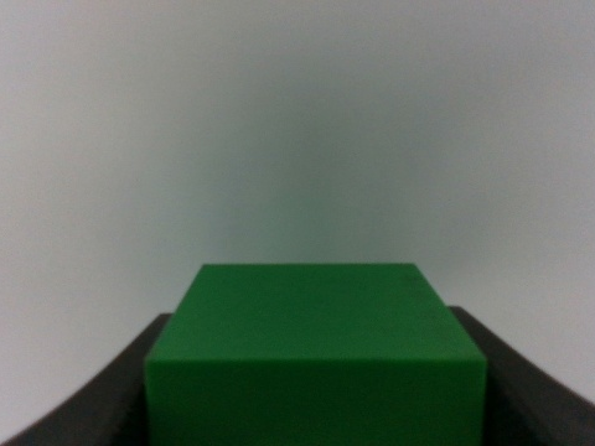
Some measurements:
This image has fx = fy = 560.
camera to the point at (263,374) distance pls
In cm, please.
9.0 cm

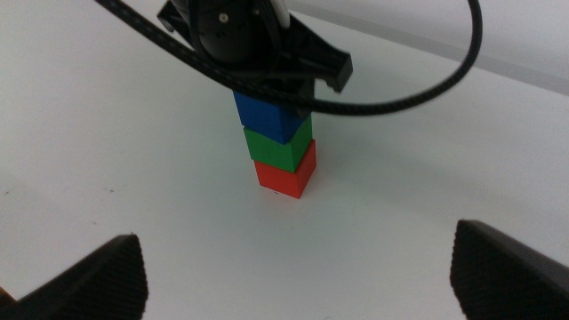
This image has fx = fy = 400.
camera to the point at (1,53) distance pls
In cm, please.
61.5 cm

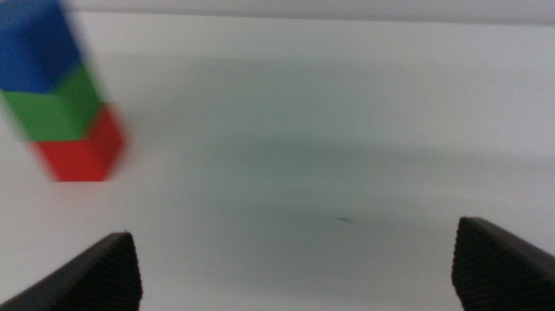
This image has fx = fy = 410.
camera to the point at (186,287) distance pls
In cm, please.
28.2 cm

